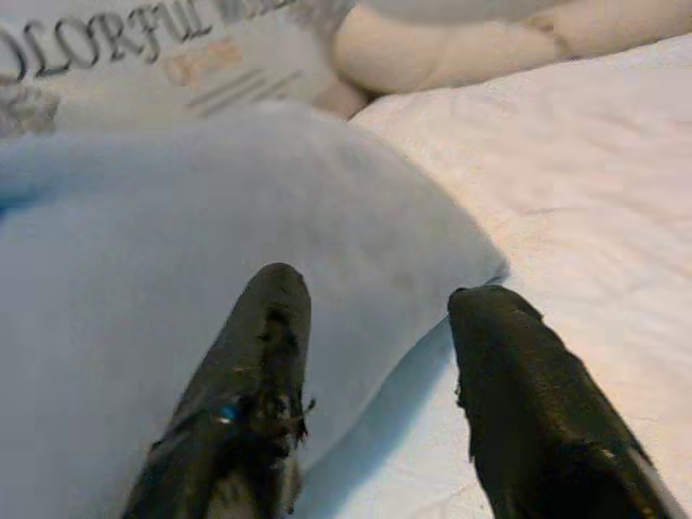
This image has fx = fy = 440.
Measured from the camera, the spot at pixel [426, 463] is 24 cm away.
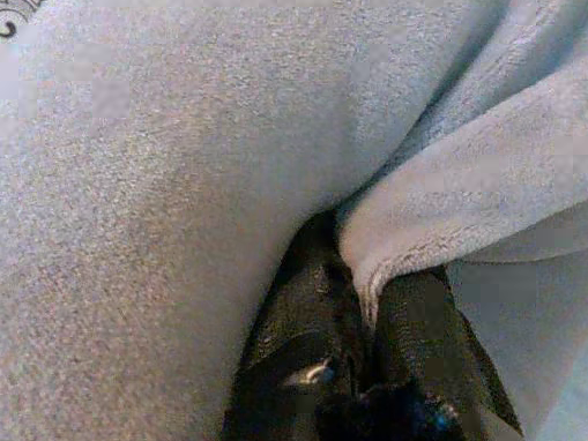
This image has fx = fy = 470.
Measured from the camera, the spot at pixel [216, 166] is 7 cm away.
